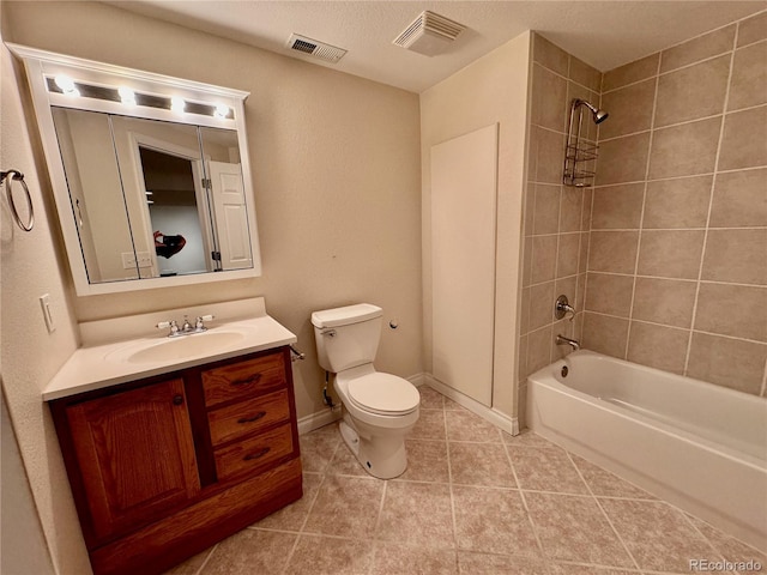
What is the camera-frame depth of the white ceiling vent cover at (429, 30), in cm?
154.2
